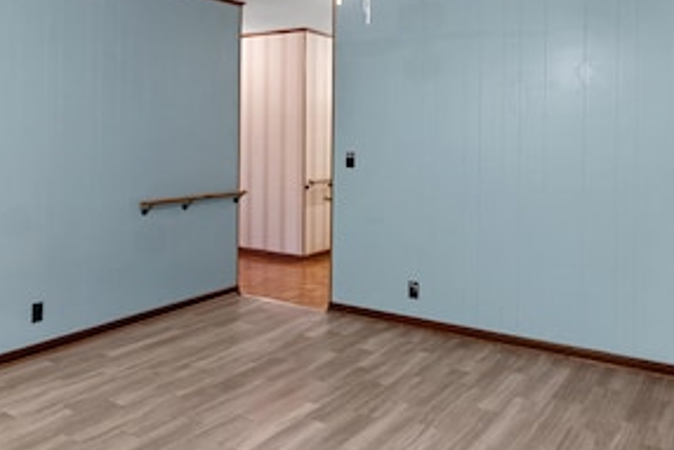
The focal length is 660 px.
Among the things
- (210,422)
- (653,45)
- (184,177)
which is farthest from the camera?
(184,177)

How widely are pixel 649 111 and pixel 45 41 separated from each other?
363 cm

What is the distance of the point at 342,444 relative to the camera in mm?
3099

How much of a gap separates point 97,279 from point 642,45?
371cm

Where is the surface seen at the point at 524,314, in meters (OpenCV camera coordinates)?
(1.20, 0.55, 4.50)

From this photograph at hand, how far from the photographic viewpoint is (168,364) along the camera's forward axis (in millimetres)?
3947

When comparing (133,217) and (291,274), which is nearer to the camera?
(133,217)

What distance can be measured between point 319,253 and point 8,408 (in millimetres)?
4363

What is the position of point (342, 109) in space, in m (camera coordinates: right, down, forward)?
(0.03, -0.91, 5.02)

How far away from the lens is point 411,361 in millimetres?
4204

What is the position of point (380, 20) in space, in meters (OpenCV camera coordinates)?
(0.32, -1.55, 4.77)

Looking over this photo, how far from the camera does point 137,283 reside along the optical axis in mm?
4660

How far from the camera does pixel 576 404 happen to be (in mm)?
3646

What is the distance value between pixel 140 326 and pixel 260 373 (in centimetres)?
122

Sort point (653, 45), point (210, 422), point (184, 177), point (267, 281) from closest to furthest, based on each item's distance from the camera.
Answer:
point (210, 422) < point (653, 45) < point (184, 177) < point (267, 281)

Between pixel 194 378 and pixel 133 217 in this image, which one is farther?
pixel 133 217

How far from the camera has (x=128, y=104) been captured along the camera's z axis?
14.4 ft

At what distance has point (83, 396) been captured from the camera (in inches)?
136

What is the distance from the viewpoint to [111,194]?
435 centimetres

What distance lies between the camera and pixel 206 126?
5.10m

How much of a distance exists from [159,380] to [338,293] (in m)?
1.85

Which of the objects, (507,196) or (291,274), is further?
(291,274)

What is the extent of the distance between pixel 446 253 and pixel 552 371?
1017mm
